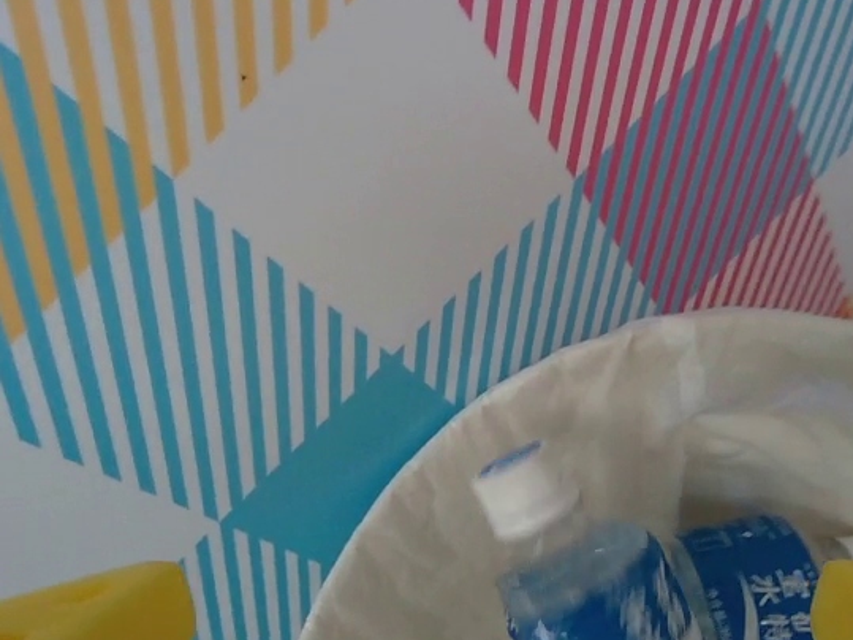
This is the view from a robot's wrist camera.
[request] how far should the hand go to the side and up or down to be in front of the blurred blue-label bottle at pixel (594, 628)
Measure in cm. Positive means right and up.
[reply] (+2.7, -7.6)
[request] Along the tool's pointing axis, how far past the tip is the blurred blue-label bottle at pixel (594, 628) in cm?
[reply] 5.9
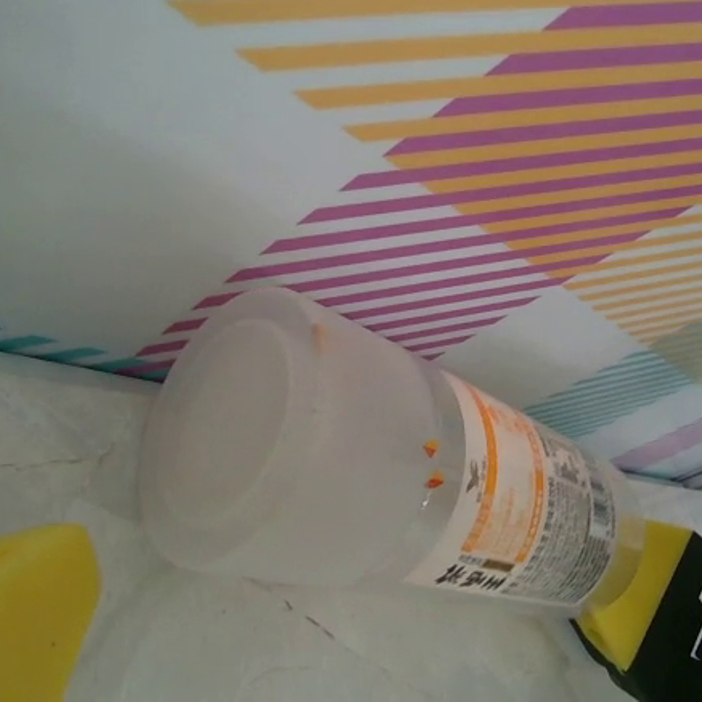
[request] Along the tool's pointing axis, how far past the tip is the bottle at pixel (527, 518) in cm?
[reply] 4.8
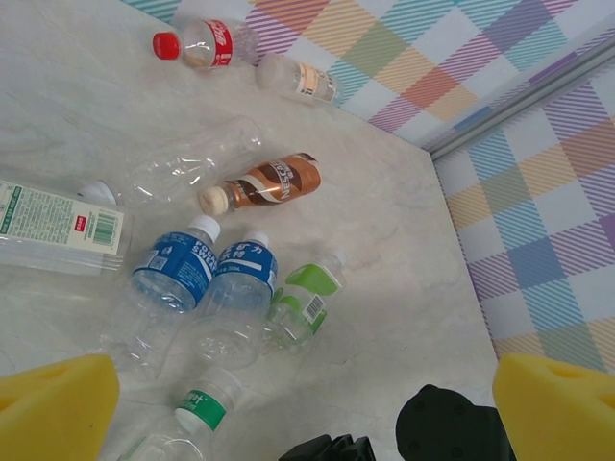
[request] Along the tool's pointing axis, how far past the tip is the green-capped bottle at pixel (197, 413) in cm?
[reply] 13.8
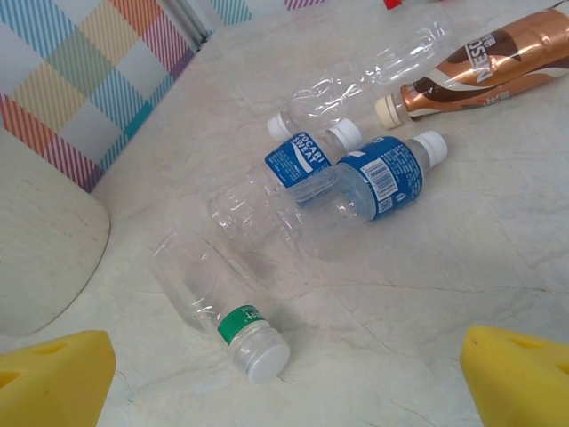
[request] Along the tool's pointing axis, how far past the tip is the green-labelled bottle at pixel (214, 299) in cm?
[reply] 19.8
